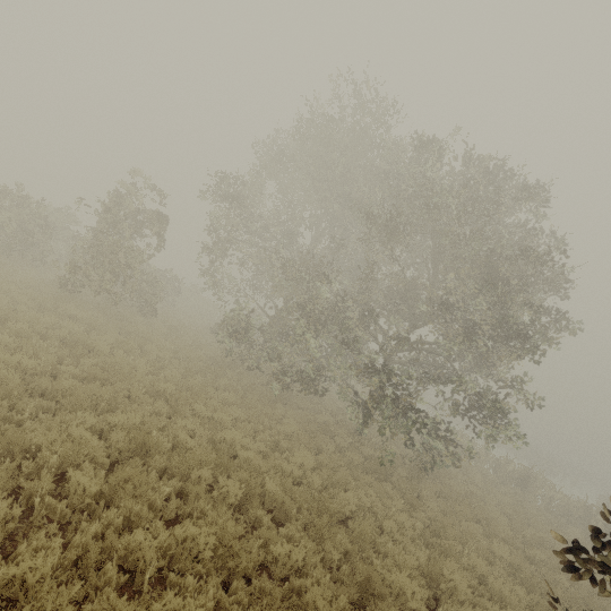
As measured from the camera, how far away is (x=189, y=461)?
7.03 metres

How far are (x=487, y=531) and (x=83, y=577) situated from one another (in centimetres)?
1194

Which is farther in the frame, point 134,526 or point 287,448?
point 287,448

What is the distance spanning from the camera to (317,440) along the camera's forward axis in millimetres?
12574

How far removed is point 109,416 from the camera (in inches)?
279

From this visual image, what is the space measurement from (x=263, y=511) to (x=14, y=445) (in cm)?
438

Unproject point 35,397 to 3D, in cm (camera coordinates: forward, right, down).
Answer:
(718, -555, 190)

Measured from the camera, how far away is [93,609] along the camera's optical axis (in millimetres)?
3660

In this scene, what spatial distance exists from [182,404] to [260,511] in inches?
157

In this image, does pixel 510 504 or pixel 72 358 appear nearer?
pixel 72 358

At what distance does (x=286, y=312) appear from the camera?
1640cm

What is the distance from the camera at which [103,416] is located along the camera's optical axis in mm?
7514

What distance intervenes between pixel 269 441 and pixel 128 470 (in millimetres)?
5322

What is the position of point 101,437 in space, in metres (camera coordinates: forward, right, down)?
(7.28, -4.25, 2.75)

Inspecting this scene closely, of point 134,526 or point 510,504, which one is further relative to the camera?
point 510,504

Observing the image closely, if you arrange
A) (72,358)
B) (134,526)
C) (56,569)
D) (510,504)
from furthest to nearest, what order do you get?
(510,504) > (72,358) > (134,526) > (56,569)

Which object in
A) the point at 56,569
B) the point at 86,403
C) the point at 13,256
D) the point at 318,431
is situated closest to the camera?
the point at 56,569

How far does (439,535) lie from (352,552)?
4186mm

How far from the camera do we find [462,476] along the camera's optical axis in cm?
1797

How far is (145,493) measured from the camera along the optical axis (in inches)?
220

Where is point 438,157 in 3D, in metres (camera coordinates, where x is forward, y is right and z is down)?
(12.59, 4.46, -4.95)

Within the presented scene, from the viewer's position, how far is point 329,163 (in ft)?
57.0

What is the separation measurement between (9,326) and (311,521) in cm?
906
